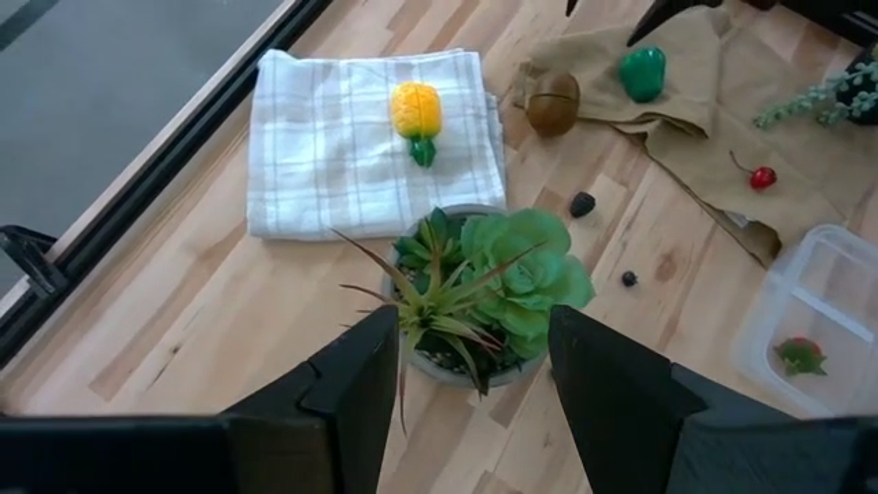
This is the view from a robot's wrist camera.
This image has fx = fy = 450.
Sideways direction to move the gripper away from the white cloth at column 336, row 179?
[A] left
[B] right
B
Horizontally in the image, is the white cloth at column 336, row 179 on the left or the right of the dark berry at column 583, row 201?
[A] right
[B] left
B
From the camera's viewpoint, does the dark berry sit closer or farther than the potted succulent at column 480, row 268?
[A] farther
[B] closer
A
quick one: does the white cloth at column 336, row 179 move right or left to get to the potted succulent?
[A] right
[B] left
A
